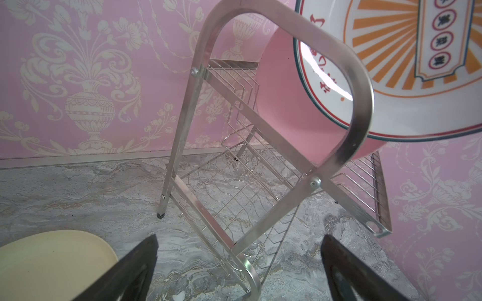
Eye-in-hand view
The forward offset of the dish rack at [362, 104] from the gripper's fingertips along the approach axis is forty-nine millimetres.
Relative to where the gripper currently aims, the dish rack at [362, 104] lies eighty-three millimetres right and sixty-two millimetres up.
